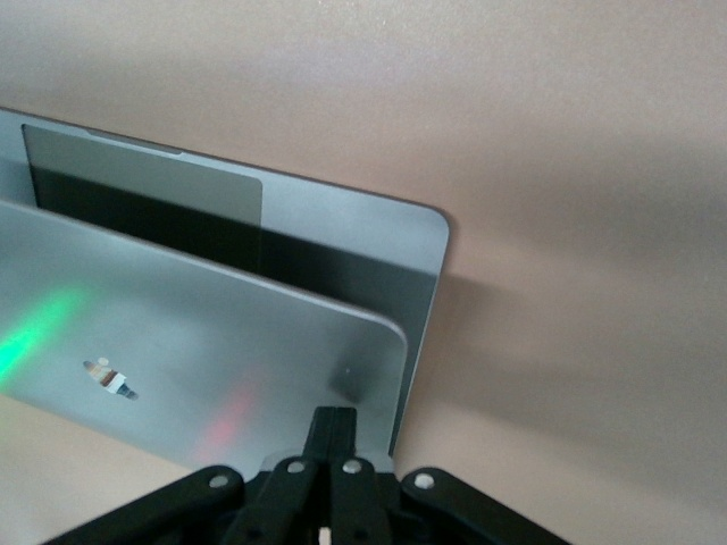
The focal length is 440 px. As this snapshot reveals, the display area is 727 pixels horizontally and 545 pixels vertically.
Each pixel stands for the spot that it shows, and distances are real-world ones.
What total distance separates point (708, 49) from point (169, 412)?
271 millimetres

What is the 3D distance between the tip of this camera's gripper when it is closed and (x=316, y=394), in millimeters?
22

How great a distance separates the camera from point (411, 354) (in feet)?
0.684

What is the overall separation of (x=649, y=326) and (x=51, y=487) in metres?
0.460

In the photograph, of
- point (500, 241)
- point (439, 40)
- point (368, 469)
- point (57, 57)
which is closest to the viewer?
point (368, 469)

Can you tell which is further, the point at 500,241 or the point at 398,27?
the point at 500,241

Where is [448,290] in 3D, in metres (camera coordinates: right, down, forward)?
(0.037, 0.007, 0.198)

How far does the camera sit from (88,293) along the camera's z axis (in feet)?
0.619

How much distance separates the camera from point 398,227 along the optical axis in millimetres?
185

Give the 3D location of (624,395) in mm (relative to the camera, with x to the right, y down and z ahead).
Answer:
(115, 54, 194)

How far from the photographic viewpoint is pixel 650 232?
0.165 meters

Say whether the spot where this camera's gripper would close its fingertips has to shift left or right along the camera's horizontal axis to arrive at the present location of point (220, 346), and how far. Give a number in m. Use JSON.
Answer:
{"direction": "left", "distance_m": 0.049}

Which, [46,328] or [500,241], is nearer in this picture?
[500,241]

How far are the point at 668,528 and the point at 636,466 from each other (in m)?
0.041

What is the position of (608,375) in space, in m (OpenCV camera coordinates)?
(0.107, 0.045, 0.193)

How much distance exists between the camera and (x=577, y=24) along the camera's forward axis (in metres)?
0.147

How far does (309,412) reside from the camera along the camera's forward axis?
0.189 m

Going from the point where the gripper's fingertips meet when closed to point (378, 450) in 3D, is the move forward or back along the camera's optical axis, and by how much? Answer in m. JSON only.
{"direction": "forward", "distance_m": 0.024}

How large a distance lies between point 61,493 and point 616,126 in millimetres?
474

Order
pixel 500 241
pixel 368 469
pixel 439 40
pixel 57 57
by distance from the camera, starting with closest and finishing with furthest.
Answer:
pixel 368 469 → pixel 439 40 → pixel 500 241 → pixel 57 57

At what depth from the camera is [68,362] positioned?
0.230m

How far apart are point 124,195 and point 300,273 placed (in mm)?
99

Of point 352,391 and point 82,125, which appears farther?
point 82,125

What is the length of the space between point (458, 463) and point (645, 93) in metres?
0.192

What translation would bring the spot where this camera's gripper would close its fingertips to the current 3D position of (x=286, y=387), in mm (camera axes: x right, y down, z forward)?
(-22, -12, 20)

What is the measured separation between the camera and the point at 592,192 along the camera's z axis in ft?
0.543

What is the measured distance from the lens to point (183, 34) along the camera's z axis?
186 mm
